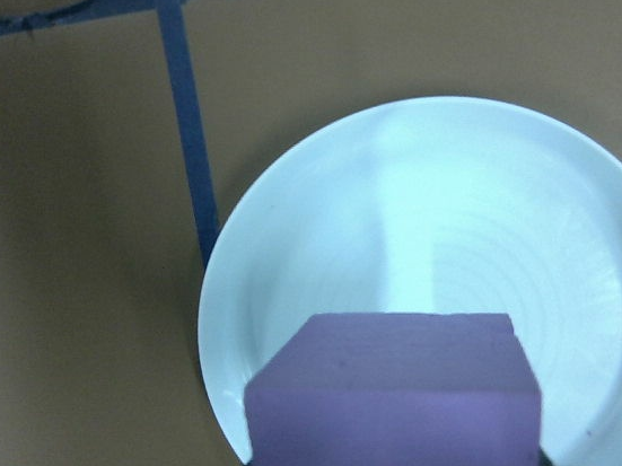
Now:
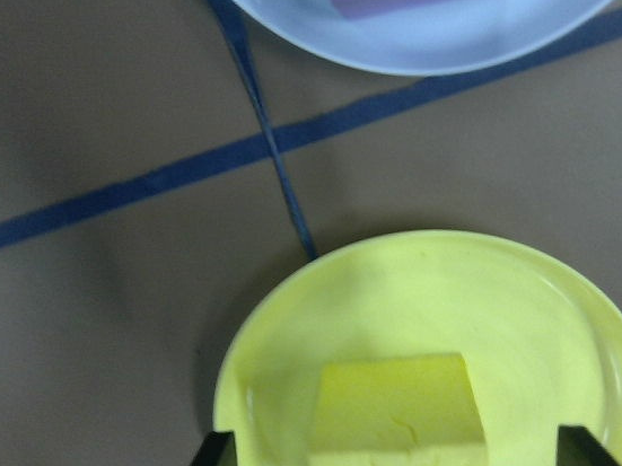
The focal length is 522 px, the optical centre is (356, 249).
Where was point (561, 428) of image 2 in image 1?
on the gripper
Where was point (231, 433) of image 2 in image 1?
on the gripper
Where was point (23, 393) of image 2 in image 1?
out of view
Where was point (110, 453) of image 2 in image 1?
out of view
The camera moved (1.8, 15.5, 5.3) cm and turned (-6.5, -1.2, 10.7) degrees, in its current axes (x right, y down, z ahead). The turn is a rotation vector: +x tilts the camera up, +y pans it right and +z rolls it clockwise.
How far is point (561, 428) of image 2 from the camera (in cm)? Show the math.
Same point in image 1: it moves with the camera, so can't triangulate
Depth by eye ~ 14.3 cm
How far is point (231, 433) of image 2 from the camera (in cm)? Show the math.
Same point in image 1: it moves with the camera, so can't triangulate
Depth by eye ~ 14.2 cm
